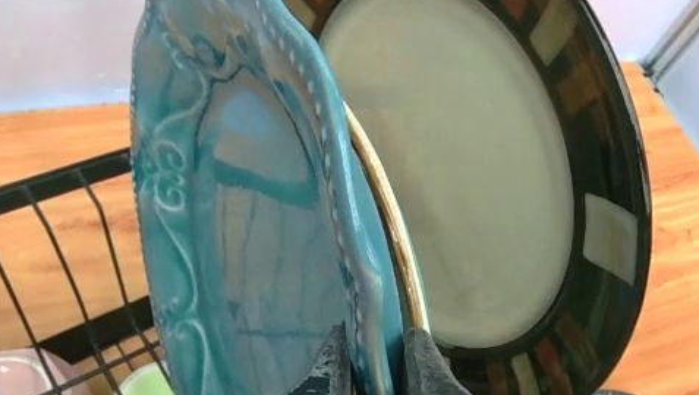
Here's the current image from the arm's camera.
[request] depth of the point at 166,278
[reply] 0.260 meters.
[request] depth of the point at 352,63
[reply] 0.278 meters.
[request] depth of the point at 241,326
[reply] 0.226 meters.
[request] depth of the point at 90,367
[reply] 0.418 meters.
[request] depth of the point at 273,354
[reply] 0.204 meters.
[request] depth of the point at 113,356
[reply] 0.433 meters.
